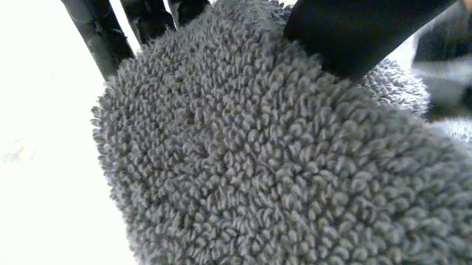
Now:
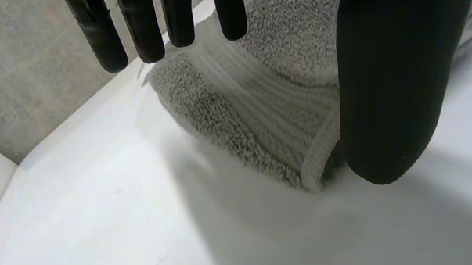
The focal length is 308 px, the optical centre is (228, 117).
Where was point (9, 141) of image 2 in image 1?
out of view
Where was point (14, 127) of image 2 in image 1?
out of view
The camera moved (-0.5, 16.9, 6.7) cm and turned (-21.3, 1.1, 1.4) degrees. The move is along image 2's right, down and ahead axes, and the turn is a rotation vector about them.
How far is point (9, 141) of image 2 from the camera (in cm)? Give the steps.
In image 1: out of view, so can't triangulate
Estimated depth ~ 58.8 cm
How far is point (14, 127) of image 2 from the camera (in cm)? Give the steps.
In image 1: out of view, so can't triangulate
Estimated depth ~ 58.6 cm
